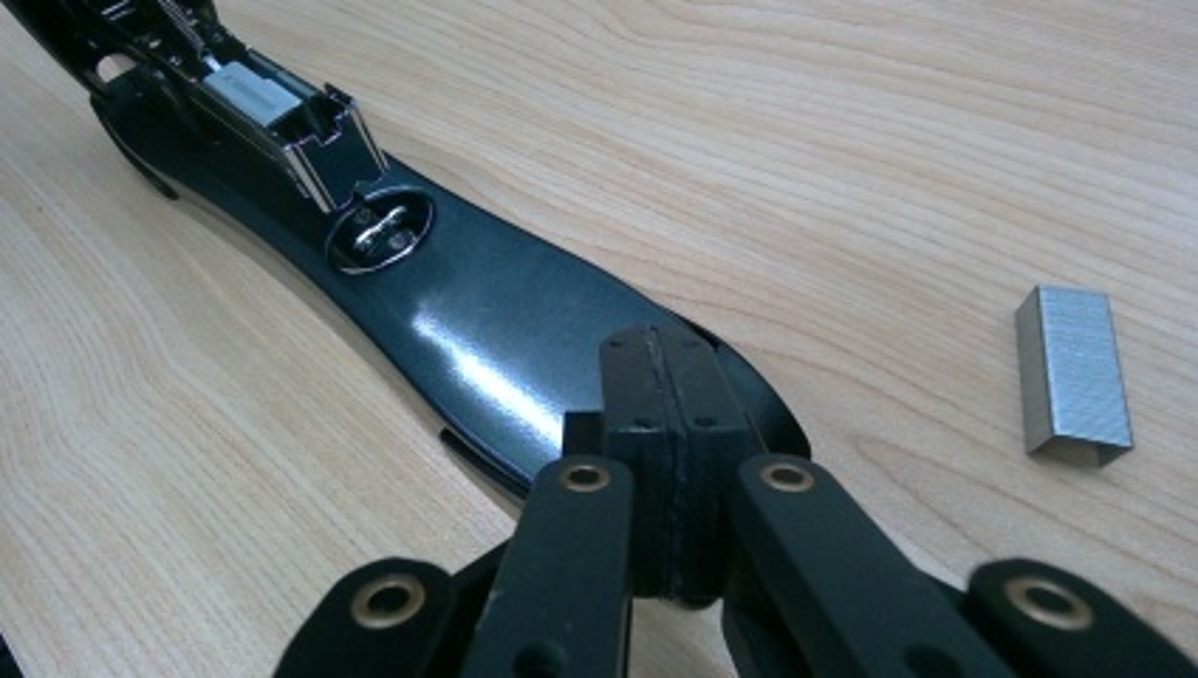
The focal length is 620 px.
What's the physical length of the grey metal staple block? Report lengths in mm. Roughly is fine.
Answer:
35 millimeters.
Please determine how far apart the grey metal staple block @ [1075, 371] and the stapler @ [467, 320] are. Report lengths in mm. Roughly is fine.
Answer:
120 millimeters.
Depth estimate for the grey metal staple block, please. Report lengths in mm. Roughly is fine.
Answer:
115 millimeters.
